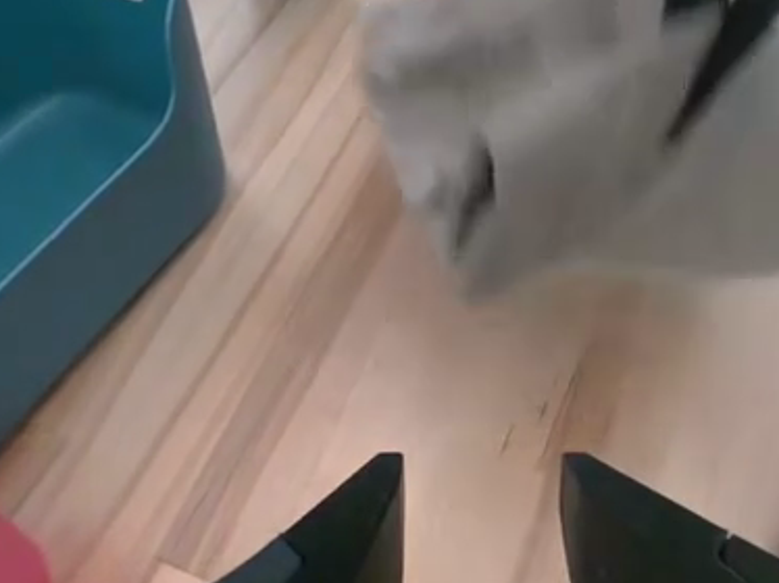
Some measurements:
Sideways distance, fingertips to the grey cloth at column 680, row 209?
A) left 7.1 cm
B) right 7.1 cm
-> B
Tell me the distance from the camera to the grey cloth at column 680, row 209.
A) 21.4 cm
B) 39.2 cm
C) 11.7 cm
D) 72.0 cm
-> A
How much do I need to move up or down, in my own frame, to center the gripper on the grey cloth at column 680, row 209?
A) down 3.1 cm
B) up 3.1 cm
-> B
